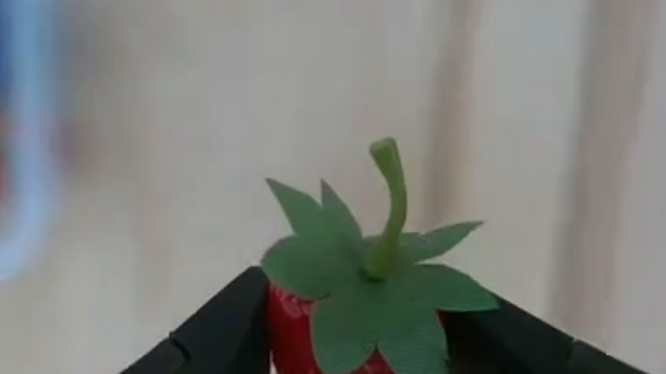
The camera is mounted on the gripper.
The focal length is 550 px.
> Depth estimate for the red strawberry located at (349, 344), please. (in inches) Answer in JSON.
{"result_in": 3.3}
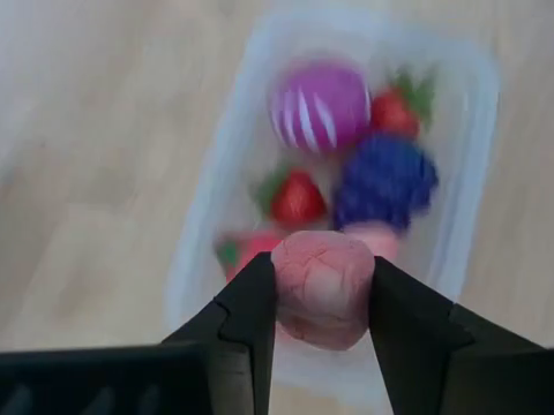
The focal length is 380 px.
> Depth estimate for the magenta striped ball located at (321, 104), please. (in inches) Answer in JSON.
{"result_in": 7.1}
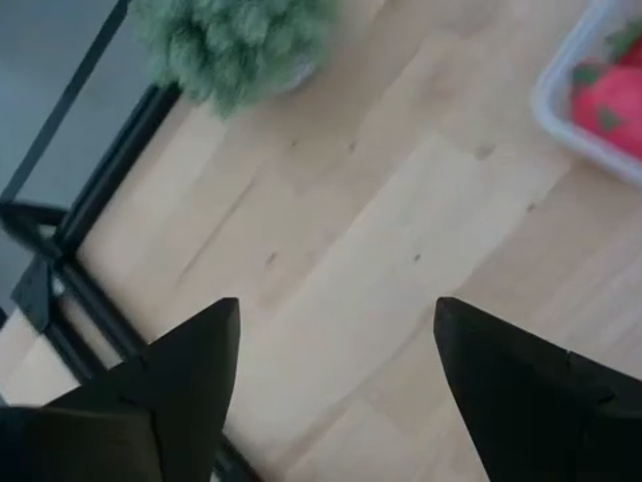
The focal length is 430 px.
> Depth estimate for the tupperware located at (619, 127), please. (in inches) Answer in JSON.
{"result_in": 10.0}
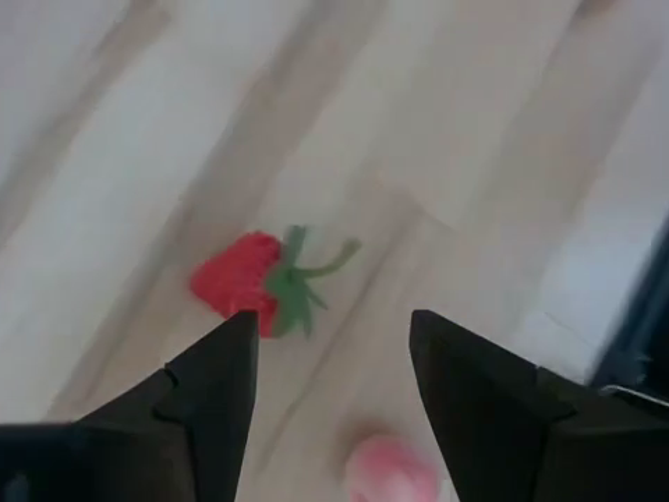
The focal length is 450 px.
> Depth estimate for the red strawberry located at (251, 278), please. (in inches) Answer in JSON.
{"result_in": 5.7}
